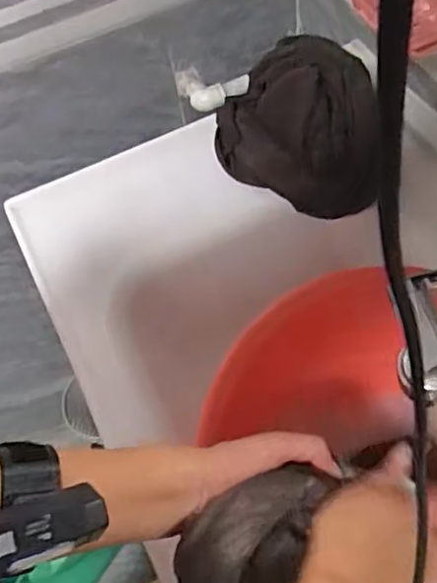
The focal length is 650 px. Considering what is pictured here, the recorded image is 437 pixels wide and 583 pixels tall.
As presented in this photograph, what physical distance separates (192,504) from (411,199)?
1.370ft

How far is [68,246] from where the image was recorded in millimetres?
777

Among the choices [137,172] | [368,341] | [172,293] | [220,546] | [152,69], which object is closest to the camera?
[220,546]

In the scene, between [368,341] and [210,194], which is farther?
[210,194]

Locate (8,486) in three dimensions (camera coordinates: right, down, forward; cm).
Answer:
(-12.5, 11.6, 39.8)

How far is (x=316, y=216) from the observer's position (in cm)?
73.5

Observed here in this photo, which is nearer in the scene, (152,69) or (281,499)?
(281,499)

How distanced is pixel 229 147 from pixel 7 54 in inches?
13.26

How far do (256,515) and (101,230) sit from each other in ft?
1.495

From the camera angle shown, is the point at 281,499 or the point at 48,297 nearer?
the point at 281,499

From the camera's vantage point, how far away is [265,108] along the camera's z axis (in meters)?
0.760

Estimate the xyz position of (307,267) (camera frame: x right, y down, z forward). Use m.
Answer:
(0.098, -0.027, 0.701)

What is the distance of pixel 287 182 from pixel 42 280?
0.303m

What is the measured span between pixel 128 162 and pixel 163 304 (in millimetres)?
208

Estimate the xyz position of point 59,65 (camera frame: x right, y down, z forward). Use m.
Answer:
(-0.222, -0.319, 0.907)

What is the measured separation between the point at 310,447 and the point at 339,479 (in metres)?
0.031

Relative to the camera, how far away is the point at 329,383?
2.231 feet

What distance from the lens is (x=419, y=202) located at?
69.5 centimetres

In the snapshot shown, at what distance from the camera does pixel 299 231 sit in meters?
0.735

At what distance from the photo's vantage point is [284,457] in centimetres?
45.8

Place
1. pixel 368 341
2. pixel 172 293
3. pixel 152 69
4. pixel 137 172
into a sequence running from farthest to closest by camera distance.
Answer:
pixel 152 69 → pixel 137 172 → pixel 172 293 → pixel 368 341

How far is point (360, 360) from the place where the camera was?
66.6 centimetres

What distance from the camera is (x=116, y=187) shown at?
0.814 m
